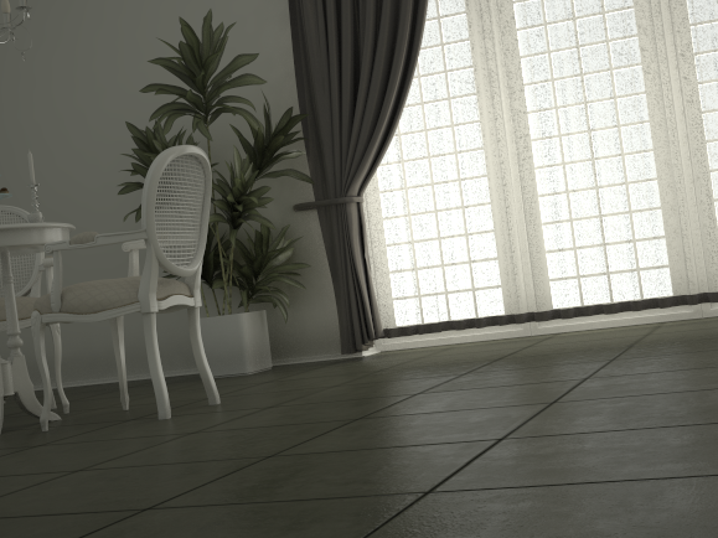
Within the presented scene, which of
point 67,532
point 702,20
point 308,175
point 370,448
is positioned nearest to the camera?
point 67,532

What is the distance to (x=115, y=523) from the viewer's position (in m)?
2.18

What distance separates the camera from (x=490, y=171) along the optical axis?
6.28 m

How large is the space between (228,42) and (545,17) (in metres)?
2.04

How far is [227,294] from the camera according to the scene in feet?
21.0

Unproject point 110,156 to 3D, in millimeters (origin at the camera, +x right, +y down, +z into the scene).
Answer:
(-1635, -743, 7282)

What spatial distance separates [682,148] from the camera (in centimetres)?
593

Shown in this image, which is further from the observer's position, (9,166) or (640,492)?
(9,166)

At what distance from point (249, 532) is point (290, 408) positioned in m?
2.10

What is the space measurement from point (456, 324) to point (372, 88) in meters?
1.45

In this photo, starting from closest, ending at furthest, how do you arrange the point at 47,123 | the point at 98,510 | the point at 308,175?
the point at 98,510 → the point at 308,175 → the point at 47,123

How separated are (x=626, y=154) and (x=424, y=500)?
467 cm

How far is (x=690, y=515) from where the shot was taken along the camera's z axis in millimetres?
1630

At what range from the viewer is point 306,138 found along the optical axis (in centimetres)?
655

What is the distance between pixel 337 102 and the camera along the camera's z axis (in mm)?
6398

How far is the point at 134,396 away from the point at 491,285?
210 cm

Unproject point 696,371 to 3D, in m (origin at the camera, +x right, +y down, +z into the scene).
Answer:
(1.10, 0.33, 3.53)

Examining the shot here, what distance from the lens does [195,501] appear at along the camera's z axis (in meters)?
2.32

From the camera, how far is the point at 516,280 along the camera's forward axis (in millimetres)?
6212

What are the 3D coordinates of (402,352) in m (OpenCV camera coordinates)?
(0.26, 0.50, 6.54)

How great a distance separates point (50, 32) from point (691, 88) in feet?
13.9

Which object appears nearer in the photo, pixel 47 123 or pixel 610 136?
pixel 610 136

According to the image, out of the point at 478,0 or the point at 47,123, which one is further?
the point at 47,123
